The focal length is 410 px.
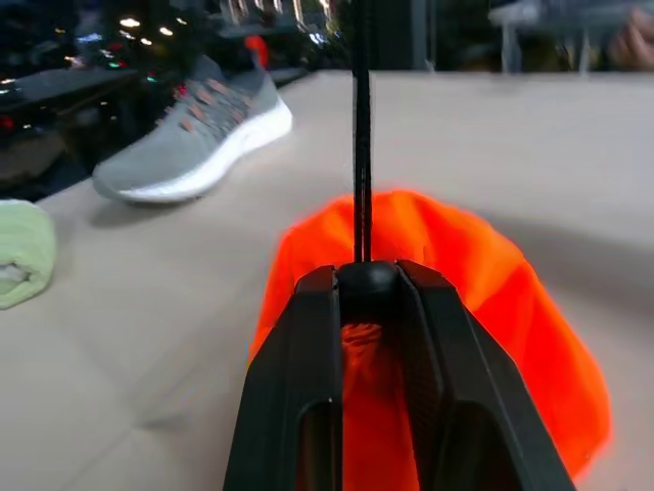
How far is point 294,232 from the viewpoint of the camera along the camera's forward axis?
0.14 metres

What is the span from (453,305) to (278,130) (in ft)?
1.56

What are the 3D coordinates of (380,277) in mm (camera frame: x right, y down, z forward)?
(12, 7, 92)

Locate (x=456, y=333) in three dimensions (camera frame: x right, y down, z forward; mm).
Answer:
(22, 14, 68)

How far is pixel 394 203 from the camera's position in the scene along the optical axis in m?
0.13

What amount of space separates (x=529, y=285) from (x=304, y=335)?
0.09 m

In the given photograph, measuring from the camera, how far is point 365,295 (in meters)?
0.09

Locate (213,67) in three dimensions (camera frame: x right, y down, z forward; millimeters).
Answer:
(-124, -197, 434)

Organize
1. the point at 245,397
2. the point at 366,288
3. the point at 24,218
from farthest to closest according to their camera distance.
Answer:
1. the point at 24,218
2. the point at 366,288
3. the point at 245,397

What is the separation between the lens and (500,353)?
0.07 meters

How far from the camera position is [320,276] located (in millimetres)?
91

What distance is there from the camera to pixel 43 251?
0.32m

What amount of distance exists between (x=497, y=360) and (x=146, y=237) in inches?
13.37

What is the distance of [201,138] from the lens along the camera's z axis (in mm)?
423

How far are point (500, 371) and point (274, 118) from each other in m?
0.49

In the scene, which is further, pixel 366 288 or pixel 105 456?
pixel 105 456

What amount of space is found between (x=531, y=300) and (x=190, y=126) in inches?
15.18

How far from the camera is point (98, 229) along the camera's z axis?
37.4 cm

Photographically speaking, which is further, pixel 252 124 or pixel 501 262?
pixel 252 124

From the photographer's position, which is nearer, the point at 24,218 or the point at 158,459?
the point at 158,459

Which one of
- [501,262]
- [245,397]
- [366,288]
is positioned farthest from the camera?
[501,262]

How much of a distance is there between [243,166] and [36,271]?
0.22 meters

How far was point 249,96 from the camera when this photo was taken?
18.44 inches
